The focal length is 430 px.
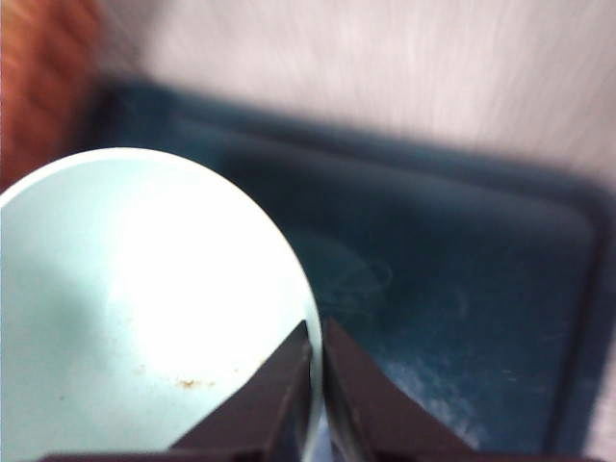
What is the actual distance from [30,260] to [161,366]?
0.198ft

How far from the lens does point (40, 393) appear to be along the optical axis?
147 millimetres

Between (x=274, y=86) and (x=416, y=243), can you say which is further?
(x=274, y=86)

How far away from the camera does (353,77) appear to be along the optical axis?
8.40 inches

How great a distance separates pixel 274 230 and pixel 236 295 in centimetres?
6.3

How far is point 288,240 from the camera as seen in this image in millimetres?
209

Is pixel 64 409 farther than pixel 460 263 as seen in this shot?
No

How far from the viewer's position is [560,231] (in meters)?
0.181

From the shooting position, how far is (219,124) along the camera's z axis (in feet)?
0.735

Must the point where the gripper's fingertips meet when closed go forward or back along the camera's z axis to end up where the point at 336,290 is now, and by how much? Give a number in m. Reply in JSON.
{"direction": "forward", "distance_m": 0.077}

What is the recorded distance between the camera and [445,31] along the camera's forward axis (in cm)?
20.5

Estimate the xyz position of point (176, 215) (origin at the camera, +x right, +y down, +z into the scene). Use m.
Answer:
(-0.048, -0.005, 0.151)

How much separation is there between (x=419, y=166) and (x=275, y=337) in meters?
0.100

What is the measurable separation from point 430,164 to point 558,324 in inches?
3.34

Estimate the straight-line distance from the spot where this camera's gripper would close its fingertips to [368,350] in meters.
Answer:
0.078

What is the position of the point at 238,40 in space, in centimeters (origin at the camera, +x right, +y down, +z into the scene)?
(-4.1, -10.0, 23.0)

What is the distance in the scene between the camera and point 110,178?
0.441 ft

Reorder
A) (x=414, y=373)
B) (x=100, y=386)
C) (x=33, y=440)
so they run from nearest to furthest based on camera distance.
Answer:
(x=33, y=440)
(x=100, y=386)
(x=414, y=373)

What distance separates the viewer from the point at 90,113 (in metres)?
0.240

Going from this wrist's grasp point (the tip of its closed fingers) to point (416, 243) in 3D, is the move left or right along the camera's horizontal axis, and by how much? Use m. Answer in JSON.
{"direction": "right", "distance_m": 0.044}

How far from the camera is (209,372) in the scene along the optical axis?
0.548 feet

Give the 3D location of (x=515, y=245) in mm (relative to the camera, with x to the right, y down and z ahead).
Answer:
(85, 7, 185)

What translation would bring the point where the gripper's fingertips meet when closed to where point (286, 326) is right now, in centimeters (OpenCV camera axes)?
(-1.2, 0.5, 3.3)

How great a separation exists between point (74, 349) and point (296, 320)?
0.088m

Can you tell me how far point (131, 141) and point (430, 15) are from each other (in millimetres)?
165

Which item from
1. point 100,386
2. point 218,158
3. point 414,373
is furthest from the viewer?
point 218,158

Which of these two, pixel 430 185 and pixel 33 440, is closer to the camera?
pixel 33 440
